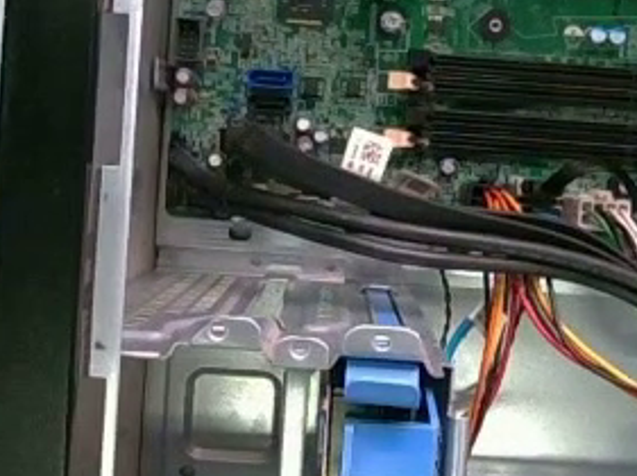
Operator: Next, the distance between pixel 187,413 and pixel 411,429. Answer in cm. Answer in JSON.
Robot: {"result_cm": 17.5}
Operator: Next, the distance between pixel 334,103 and pixel 359,289. Answer in cm. Answer in JSON.
Robot: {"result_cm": 7.0}
Operator: Next, the distance between pixel 610,48 and pixel 44,236. Answer in cm. Answer in JSON.
Robot: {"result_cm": 23.2}
Operator: Quick one: depth of pixel 411,429 (cm)? Answer in JSON.
Robot: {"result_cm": 20.1}
Operator: How do pixel 57,255 and pixel 610,48 compare, which is closer to the camera? Answer in JSON.
Robot: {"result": "pixel 57,255"}
